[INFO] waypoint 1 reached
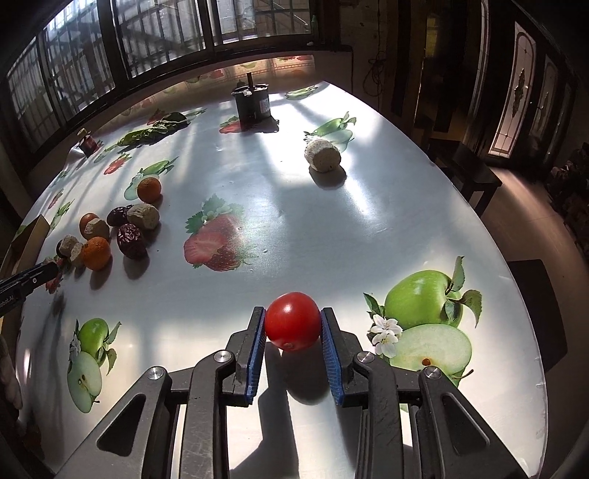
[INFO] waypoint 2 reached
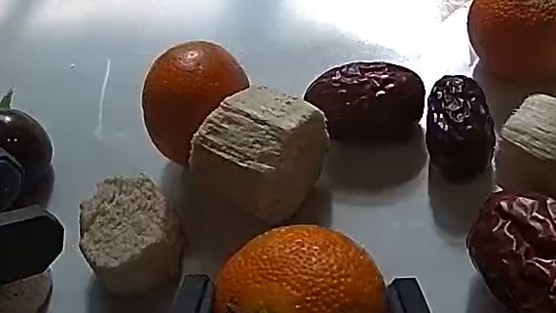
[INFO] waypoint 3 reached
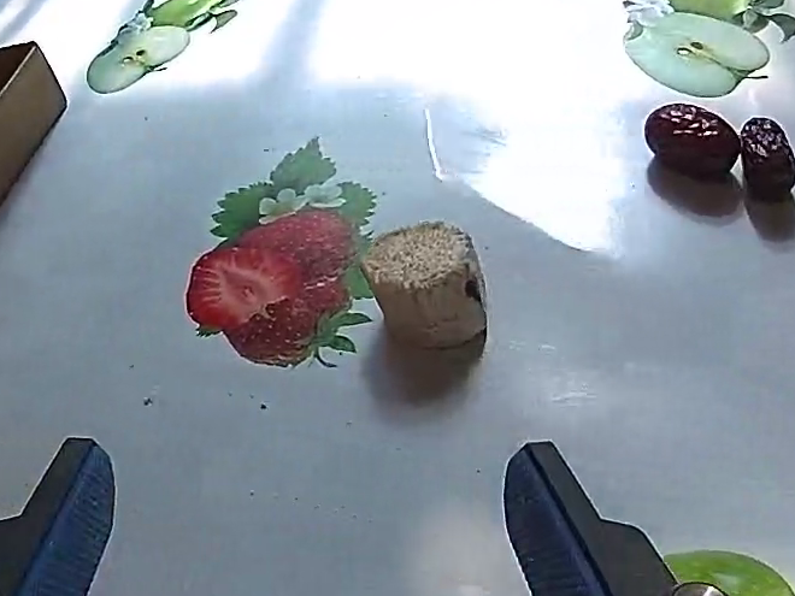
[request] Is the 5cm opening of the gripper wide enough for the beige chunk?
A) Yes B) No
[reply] A)
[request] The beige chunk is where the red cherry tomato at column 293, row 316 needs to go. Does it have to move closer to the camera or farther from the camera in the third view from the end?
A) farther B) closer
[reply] A)
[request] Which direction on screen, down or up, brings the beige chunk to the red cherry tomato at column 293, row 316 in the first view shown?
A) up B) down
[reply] B)
